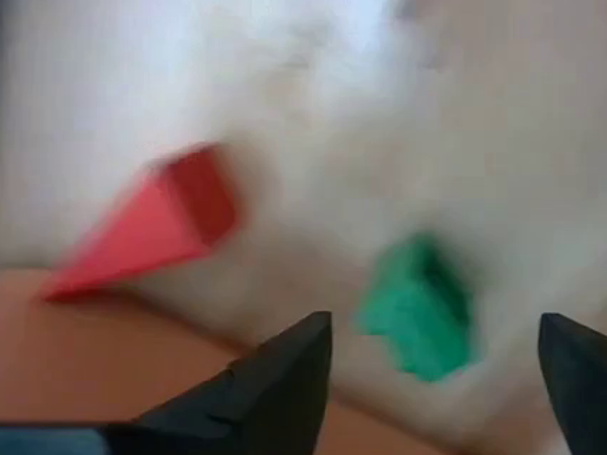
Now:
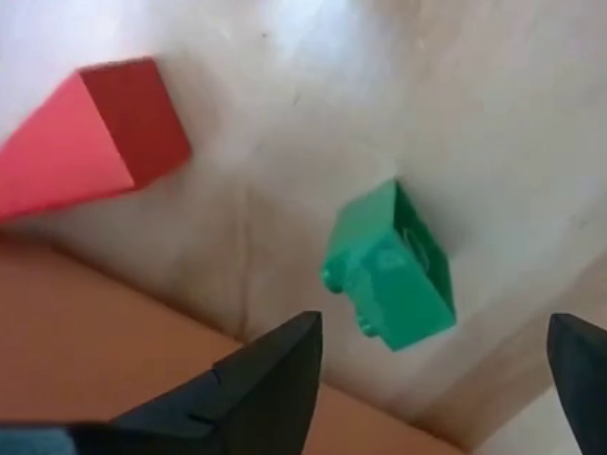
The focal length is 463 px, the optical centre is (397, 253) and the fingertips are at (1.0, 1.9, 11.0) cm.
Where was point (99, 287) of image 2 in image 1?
[177, 334]
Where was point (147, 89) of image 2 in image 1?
[210, 168]
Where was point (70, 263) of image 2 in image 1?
[155, 316]
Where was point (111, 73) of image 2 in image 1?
[182, 160]
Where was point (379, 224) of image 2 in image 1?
[407, 273]
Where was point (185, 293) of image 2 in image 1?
[248, 336]
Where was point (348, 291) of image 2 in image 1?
[386, 332]
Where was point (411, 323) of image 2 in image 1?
[441, 357]
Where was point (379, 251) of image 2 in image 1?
[410, 293]
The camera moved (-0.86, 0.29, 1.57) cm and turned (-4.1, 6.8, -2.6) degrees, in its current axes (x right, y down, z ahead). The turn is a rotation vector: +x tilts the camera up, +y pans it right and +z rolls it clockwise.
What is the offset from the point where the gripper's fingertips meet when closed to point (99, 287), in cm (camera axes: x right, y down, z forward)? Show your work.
Same point in image 1: (177, 334)
Lens distortion: small
With the camera's turn undone = (177, 334) rotated by (4.1, -6.8, 2.6) degrees = (105, 293)
Shift in x = 105 - 99 = 6 px, too small to triangulate
Depth by eye ~ 13.1 cm
Right of the camera = (x - centre x) * depth / focal length = (99 - 397) * 13.1 / 463 = -8.4 cm
Down from the camera = (y - centre y) * depth / focal length = (287 - 253) * 13.1 / 463 = 1.0 cm
Offset = (right, down, depth) - fingertips = (-8.4, 1.0, 13.1) - (1.0, 1.9, 11.0) = (-9.4, -0.9, 2.1) cm
Between the fingers? no
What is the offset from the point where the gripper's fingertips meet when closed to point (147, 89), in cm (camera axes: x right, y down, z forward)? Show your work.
Same point in image 1: (210, 168)
Lens distortion: small, but there's too little parallax to triangulate reliably
Depth by eye ~ 11.0 cm
Right of the camera = (x - centre x) * depth / focal length = (147 - 397) * 11.0 / 463 = -5.9 cm
Down from the camera = (y - centre y) * depth / focal length = (89 - 253) * 11.0 / 463 = -3.9 cm
Offset = (right, down, depth) - fingertips = (-5.9, -3.9, 11.0) - (1.0, 1.9, 11.0) = (-6.9, -5.8, 0.0) cm
Between the fingers? no
